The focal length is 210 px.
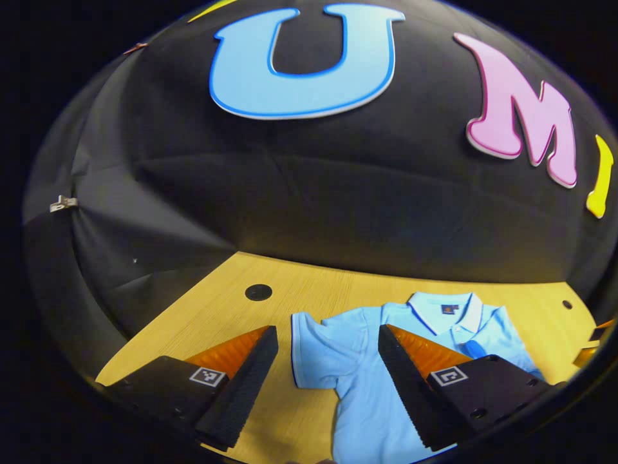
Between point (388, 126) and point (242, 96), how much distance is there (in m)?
0.225

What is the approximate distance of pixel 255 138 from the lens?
0.938 ft

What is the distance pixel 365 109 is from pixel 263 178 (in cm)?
20.0

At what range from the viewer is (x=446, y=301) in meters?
0.325

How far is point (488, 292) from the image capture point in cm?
31.8

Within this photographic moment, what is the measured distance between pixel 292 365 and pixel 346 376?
0.234 ft

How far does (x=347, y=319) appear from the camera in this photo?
305mm

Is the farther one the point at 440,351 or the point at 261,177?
the point at 261,177

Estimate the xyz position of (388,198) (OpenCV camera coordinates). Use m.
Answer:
(0.120, -0.060, 0.299)

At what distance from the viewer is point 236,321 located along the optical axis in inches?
11.29

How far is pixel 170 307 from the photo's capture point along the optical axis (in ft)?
0.955

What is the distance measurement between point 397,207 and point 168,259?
1.769 feet

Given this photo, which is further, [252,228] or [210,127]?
[252,228]

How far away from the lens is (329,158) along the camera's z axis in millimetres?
282

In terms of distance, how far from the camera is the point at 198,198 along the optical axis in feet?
1.262

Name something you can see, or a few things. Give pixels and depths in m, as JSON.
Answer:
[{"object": "tabletop", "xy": [225, 303], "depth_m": 0.327}]

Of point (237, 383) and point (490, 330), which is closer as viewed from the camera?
point (237, 383)

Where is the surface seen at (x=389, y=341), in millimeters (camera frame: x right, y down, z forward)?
(51, 83, 112)
